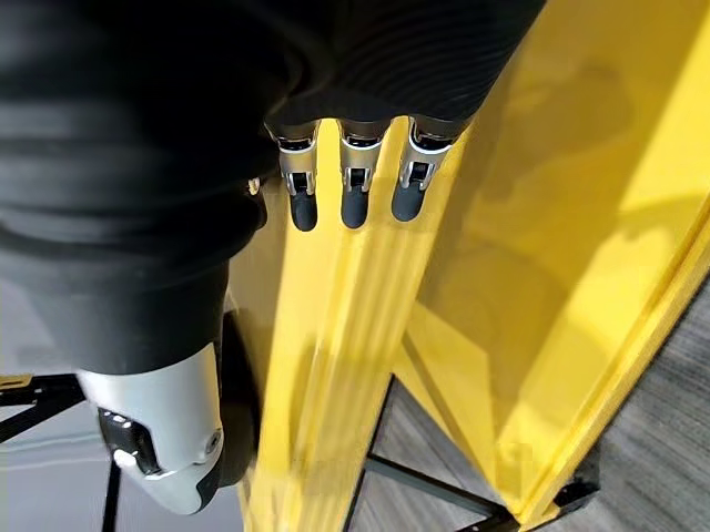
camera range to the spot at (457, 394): 0.57 m
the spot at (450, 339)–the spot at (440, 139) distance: 0.52 m
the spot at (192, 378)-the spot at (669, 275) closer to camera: The spot at (192, 378)
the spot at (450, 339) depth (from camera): 0.58 m
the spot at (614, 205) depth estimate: 0.37 m
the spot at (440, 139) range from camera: 0.11 m
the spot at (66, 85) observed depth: 0.04 m
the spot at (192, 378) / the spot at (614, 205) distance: 0.45 m
